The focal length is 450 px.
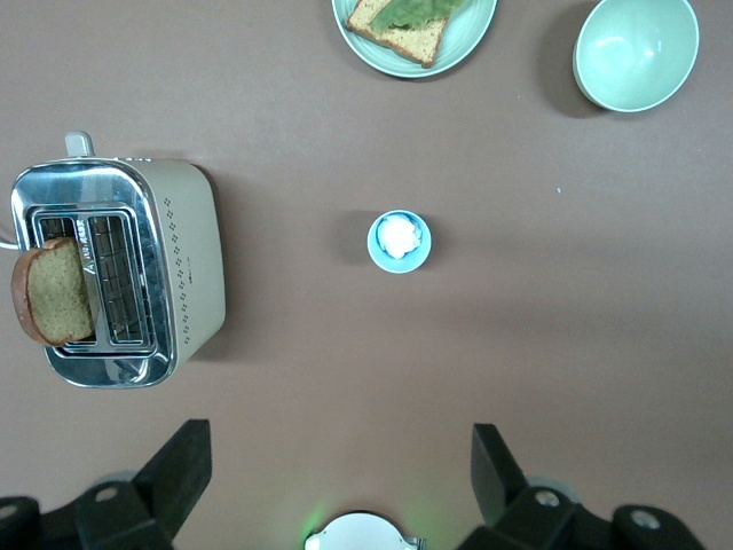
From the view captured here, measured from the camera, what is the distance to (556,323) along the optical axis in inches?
25.10

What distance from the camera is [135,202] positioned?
0.444m

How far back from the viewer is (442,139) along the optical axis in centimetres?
58.6

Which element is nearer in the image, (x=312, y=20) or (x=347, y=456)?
(x=312, y=20)

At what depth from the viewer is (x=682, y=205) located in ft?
1.935

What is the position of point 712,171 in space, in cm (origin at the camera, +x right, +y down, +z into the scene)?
(45.0, -14.3, 57.8)

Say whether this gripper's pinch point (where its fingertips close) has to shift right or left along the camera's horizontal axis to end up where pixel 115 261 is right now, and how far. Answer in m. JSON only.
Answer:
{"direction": "left", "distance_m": 0.260}

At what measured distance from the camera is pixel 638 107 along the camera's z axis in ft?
1.752

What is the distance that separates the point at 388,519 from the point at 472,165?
57.8 centimetres

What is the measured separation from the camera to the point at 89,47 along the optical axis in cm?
57.7

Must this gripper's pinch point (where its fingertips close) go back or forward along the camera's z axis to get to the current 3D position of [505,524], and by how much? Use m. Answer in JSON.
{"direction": "back", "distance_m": 0.067}

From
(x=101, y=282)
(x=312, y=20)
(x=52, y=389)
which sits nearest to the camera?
(x=101, y=282)

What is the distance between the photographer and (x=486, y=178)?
1.951 feet

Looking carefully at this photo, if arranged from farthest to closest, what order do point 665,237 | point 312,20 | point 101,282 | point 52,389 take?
1. point 52,389
2. point 665,237
3. point 312,20
4. point 101,282

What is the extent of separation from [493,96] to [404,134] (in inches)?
4.80

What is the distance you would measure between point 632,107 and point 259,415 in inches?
26.40

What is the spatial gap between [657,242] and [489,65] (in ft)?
1.084

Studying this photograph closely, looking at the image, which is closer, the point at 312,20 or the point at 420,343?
the point at 312,20

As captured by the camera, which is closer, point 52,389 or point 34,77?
point 34,77

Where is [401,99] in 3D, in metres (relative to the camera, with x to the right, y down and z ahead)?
(0.041, -0.235, 0.576)

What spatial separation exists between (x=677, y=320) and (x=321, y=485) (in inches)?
23.47

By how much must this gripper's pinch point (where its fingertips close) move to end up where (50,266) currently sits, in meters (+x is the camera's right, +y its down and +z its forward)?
(-0.311, -0.076, 0.279)

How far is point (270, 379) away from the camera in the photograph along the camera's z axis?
2.236 feet

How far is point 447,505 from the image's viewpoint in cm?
72.1

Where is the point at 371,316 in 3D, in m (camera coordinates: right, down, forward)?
(0.002, 0.054, 0.649)

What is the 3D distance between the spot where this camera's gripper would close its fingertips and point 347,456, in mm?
587

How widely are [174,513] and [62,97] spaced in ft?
2.197
